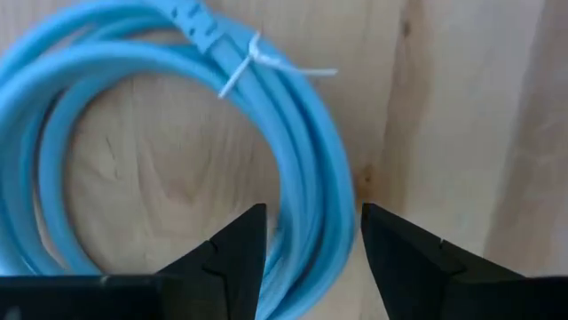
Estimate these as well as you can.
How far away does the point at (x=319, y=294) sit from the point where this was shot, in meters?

0.102 m or so.

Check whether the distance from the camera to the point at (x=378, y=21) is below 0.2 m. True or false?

true

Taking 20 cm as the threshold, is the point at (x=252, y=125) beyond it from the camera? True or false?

false

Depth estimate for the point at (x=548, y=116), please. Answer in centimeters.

About 9.9 cm.

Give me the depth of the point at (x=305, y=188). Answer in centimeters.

9.2 cm, roughly.

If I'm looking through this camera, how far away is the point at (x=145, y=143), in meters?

Maybe 0.104 m.

